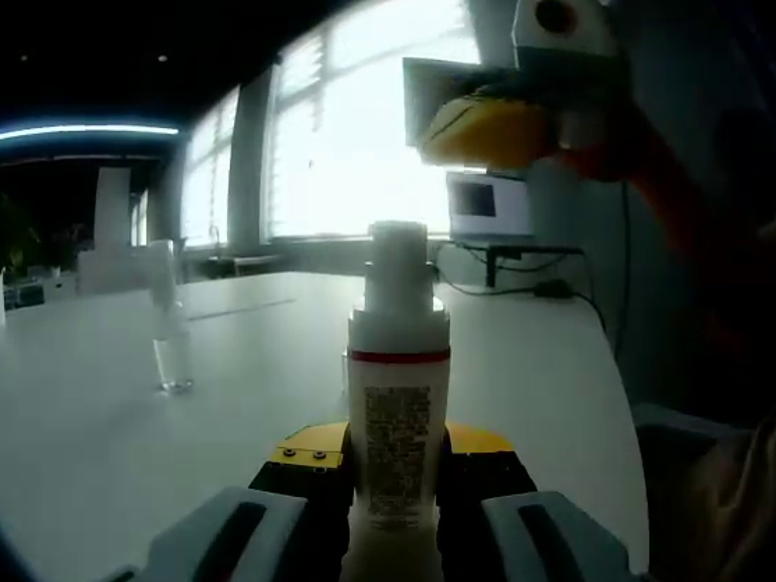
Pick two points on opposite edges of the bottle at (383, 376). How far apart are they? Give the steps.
Physical size ≈ 2.7 cm
Endpoints: (347, 376), (447, 376)
Size in pixels = 447 − 347 = 100 px
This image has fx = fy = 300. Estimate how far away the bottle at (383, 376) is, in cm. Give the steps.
Distance from the camera = focal length × physical size / size in pixels = 300 × 2.7 / 100 = 8.1 cm
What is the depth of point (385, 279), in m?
0.076
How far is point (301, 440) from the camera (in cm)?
8.5
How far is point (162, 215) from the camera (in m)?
3.583
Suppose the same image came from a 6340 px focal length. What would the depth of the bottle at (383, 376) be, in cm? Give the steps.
Distance from the camera = focal length × physical size / size in pixels = 6340 × 2.7 / 100 = 171.2 cm
